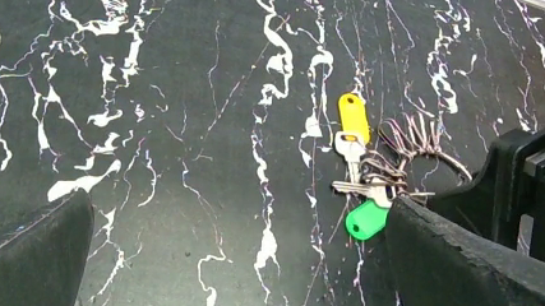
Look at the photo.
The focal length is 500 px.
To line the yellow key located at (351, 107) up with the gripper, the robot's other arm would have to move it in this image to the left.
To sit at the horizontal centre of the frame, the green key located at (366, 219) should move left.
the on-screen vertical direction for getting the yellow key located at (351, 107) to the green key located at (366, 219) is down
